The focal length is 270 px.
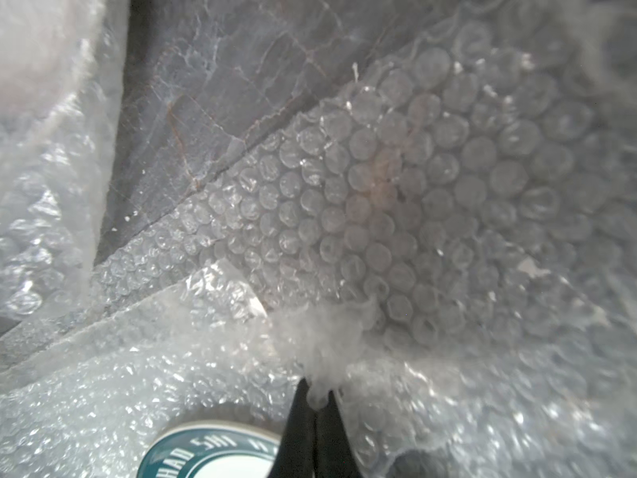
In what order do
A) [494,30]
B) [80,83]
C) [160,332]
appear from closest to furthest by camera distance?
1. [494,30]
2. [80,83]
3. [160,332]

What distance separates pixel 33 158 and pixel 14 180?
1.3 centimetres

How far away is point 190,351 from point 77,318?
0.282ft

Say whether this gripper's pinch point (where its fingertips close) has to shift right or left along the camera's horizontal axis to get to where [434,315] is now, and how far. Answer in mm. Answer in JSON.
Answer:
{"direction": "right", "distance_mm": 42}

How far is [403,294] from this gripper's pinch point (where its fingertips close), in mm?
44

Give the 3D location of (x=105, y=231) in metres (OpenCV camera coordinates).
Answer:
(-0.116, -0.004, 0.146)

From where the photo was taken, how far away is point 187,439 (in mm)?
140

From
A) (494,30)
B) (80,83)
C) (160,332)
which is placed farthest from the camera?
(160,332)

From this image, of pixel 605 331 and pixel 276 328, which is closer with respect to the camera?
pixel 605 331

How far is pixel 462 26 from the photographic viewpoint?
80 mm

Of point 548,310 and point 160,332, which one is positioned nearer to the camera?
point 548,310

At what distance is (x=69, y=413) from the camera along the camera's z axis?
184mm

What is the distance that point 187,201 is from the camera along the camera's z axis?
4.97 inches

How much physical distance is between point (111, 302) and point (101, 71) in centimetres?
11.1

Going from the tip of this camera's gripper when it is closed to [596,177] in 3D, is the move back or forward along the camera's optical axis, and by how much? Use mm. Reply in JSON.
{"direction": "back", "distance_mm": 20}

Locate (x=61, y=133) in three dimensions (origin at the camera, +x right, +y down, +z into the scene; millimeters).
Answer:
(-105, -41, 110)

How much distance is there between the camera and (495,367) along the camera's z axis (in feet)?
0.307

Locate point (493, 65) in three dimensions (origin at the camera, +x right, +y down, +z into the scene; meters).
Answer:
(0.052, -0.048, 0.079)

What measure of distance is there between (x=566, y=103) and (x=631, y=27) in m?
0.020

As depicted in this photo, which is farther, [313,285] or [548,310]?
[313,285]

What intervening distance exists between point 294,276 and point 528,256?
0.083 metres

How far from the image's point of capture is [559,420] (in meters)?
0.089

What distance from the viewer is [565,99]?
2.94 inches

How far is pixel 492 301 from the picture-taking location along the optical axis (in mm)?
90

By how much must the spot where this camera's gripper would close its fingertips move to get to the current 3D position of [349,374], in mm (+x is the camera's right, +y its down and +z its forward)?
(12, 2, 17)

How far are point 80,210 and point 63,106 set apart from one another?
1.64 inches

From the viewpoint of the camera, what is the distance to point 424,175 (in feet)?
0.294
